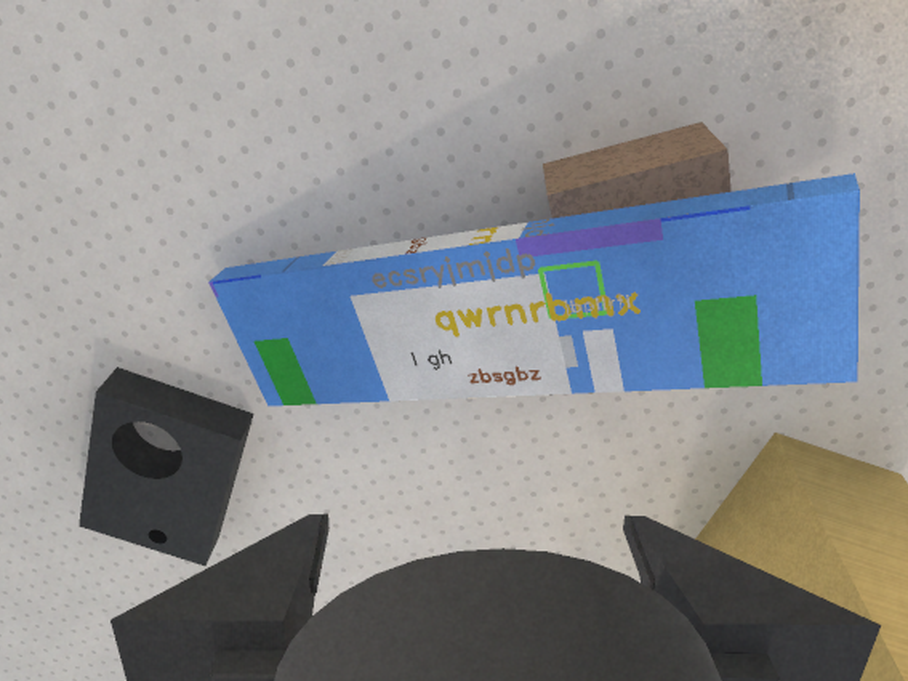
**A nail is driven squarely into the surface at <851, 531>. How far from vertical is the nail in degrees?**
90°

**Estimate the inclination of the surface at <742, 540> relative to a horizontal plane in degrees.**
90°

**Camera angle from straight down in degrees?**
29°

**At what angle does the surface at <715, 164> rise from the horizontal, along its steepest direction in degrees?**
0°

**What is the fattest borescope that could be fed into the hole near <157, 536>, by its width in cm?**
0.8 cm

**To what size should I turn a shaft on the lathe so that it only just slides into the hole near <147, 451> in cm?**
2.8 cm

